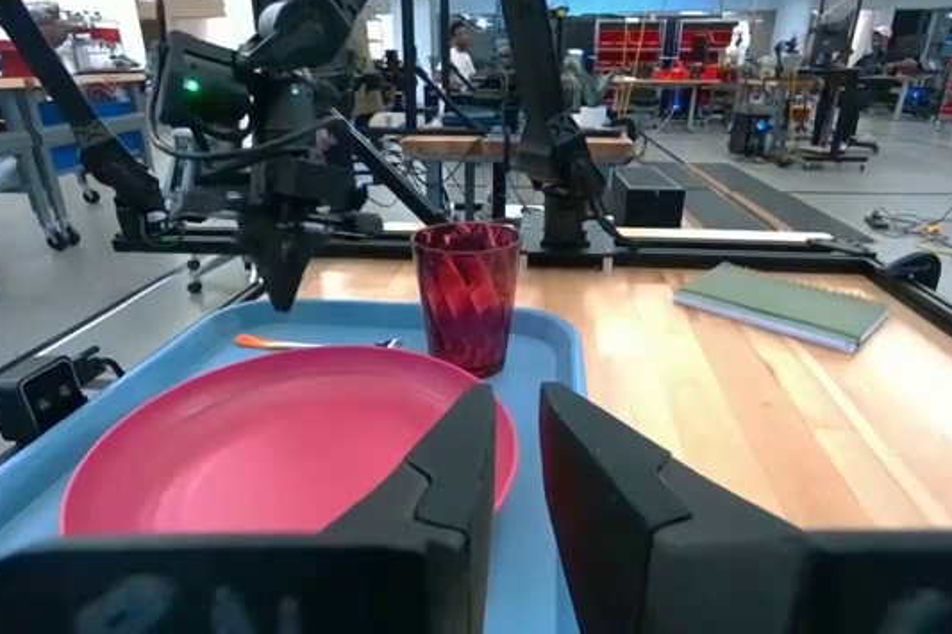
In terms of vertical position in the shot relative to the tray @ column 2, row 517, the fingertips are further up.
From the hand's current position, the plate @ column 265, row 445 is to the left.
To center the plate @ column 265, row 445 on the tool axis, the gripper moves 14.9 cm to the left and 16.4 cm down.
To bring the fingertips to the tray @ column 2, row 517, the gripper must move 27.8 cm to the left, 16.8 cm down and 17.0 cm forward.
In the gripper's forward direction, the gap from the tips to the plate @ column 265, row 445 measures 23.7 cm.
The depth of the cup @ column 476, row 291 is 45.2 cm.
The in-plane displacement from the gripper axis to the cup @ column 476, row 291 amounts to 0.7 cm to the left and 8.7 cm down.
